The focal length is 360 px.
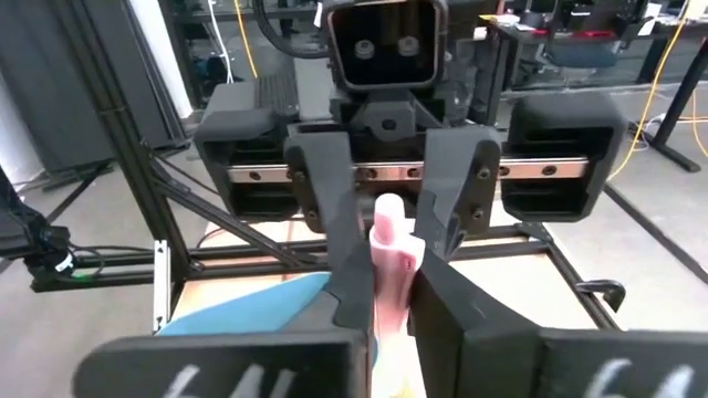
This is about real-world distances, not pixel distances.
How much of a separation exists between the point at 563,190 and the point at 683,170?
3.36 meters

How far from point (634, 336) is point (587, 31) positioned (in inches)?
99.06

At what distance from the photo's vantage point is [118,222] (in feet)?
7.44

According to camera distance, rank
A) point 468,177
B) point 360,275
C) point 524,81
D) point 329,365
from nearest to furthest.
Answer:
point 329,365 → point 360,275 → point 468,177 → point 524,81

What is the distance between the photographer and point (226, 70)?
3623mm

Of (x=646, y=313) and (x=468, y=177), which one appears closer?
(x=468, y=177)

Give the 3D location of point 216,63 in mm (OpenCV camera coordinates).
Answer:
(-1435, -1360, 3570)

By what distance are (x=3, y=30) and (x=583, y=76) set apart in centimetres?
469.6

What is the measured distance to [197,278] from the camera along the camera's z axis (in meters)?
0.71

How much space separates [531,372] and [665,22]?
9.239 ft

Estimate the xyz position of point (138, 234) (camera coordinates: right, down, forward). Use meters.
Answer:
(-1.346, 0.215, 2.173)

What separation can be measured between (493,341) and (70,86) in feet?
10.78

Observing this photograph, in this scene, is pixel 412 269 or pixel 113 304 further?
pixel 113 304

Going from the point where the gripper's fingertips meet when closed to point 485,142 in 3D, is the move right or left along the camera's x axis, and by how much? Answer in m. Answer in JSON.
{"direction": "right", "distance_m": 0.045}

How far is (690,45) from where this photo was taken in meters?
3.01

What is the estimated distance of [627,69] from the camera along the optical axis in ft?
11.66

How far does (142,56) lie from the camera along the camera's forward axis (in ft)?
8.94

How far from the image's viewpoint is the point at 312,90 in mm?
1169

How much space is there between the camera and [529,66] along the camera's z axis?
11.908 ft

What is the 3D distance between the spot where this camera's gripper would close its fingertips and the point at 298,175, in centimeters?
7.1

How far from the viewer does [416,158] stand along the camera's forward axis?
0.17 m

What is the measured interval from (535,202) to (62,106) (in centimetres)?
323.9

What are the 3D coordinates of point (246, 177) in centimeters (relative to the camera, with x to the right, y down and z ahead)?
(-5.5, -1.1, 17.5)

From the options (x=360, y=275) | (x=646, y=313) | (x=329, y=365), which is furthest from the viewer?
(x=646, y=313)

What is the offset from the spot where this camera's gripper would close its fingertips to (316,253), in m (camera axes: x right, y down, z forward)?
(-0.100, 0.094, 0.643)

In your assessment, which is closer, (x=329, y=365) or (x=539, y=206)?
(x=329, y=365)

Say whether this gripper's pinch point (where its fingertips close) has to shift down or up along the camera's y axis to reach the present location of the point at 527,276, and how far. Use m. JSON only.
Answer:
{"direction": "down", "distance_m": 0.132}
